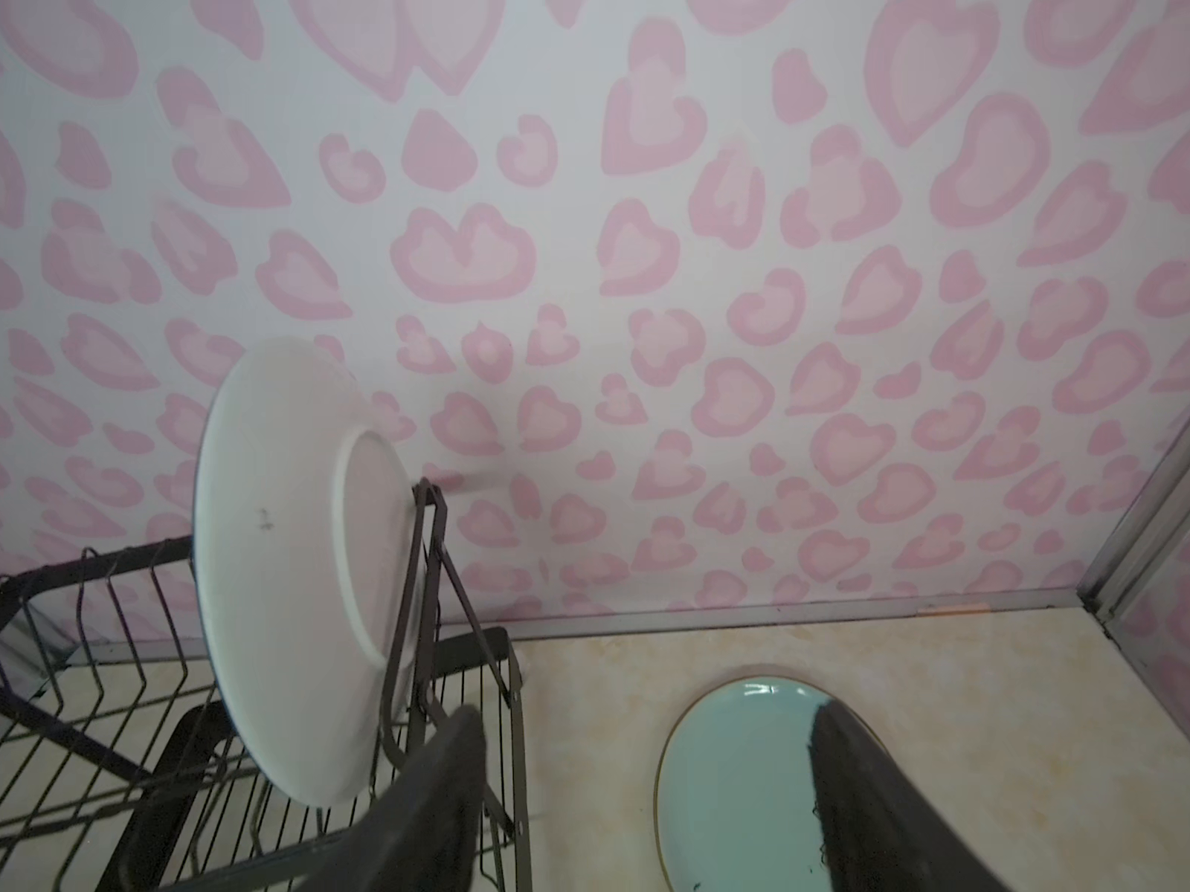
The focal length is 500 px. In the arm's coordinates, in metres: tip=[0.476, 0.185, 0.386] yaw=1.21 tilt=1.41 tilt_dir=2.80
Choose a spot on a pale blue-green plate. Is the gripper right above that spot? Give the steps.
Pale blue-green plate: pixel (735, 771)
Spot straight below the gripper: below the picture
Error right in the picture ≈ 0.046 m
Error up in the picture ≈ 0.151 m
Picture right, in the arm's axes = (cos(yaw), sin(yaw)) = (cos(1.21), sin(1.21)) = (0.353, 0.936)
Picture up, in the arm's axes = (-sin(yaw), cos(yaw)) = (-0.936, 0.353)
Move = error right × picture right + error up × picture up = 0.046 × (0.353, 0.936) + 0.151 × (-0.936, 0.353) = (-0.125, 0.096) m
Target = tip + move = (0.476, 0.185) + (-0.125, 0.096) = (0.351, 0.281) m
Length of the move = √((-0.125)² + 0.096²) = 0.158 m
Lined up (within 0.02 m)? 0.158 ≥ 0.02, so no
